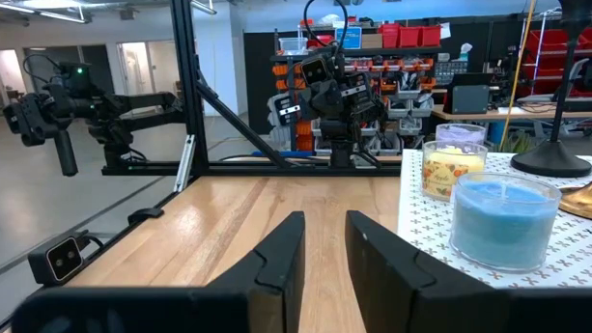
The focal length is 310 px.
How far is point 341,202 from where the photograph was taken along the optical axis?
61.6 centimetres

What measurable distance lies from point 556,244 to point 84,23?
5816mm

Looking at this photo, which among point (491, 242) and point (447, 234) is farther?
point (447, 234)

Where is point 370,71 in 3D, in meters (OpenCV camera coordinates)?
(0.541, -0.688, 2.285)

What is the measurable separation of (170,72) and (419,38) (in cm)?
384.6

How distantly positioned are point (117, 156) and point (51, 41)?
5151 millimetres

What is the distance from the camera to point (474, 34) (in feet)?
12.335

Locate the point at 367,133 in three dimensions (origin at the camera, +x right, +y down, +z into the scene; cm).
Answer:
(53.8, -24.7, 236.5)

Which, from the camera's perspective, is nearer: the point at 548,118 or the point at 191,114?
the point at 191,114

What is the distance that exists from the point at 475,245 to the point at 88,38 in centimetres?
574.1

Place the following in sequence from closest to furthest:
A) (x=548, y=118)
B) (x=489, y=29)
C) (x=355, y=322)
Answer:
(x=355, y=322) < (x=548, y=118) < (x=489, y=29)

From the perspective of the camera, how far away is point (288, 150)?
9.720ft

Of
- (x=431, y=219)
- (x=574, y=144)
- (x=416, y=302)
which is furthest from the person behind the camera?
(x=574, y=144)

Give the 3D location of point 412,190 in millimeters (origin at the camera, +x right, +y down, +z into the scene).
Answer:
(109, 23, 292)

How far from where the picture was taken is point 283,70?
267.8 centimetres

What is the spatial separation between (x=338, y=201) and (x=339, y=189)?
0.062 meters

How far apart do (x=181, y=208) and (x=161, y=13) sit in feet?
15.934

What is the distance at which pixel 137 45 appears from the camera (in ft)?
15.083

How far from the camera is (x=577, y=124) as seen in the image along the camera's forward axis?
9.539 feet

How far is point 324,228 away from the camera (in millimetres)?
517

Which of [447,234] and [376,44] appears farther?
[376,44]

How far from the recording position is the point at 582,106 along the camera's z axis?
2.132 metres

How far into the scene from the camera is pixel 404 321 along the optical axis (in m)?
0.062
